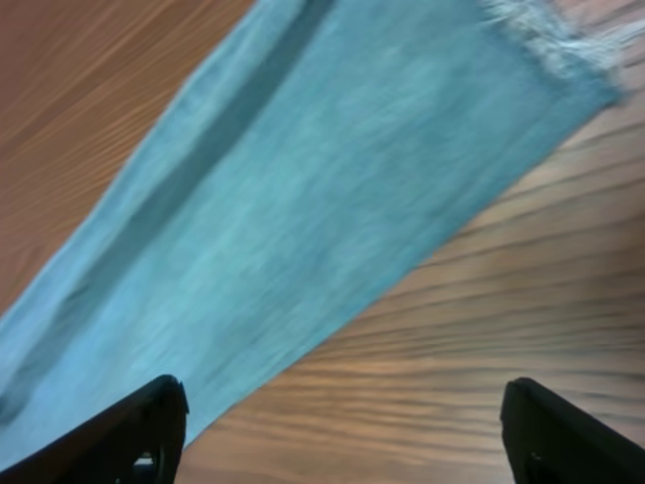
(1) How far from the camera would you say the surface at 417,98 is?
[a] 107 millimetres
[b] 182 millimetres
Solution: [b]
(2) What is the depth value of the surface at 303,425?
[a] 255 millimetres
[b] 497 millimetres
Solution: [a]
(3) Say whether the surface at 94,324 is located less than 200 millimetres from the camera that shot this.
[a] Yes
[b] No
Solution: [b]
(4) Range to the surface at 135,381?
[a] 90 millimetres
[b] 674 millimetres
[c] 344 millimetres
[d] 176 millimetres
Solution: [c]
